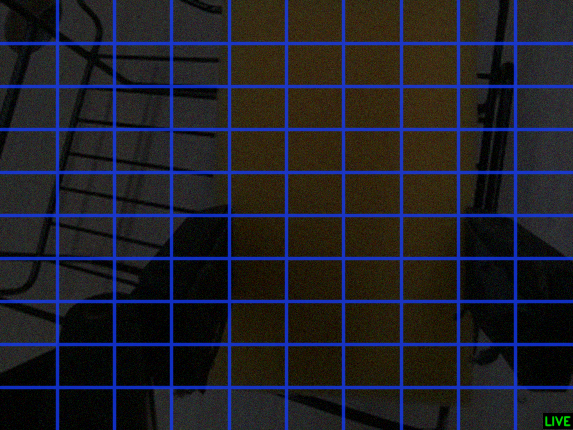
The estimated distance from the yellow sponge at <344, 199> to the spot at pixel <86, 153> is 0.202 m.
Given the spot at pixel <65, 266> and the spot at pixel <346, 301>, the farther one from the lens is the spot at pixel <65, 266>.
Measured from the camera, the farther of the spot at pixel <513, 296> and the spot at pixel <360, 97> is the spot at pixel <360, 97>.
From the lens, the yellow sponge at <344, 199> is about 0.095 m away.
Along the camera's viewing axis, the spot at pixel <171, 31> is 0.236 m out.
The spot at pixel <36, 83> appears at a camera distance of 0.267 m.
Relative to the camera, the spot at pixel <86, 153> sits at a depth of 0.242 m.
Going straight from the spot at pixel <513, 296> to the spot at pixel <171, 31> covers 0.235 m.
